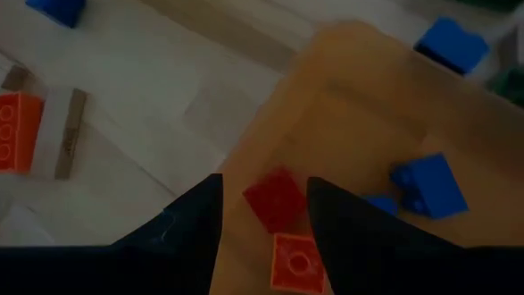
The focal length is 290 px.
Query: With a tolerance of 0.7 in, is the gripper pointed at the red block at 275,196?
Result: no
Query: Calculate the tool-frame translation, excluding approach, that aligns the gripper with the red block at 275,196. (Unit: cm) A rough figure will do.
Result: Move 1 cm right and 4 cm down.
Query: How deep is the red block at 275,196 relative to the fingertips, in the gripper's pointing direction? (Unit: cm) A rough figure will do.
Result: About 6 cm along the axis.
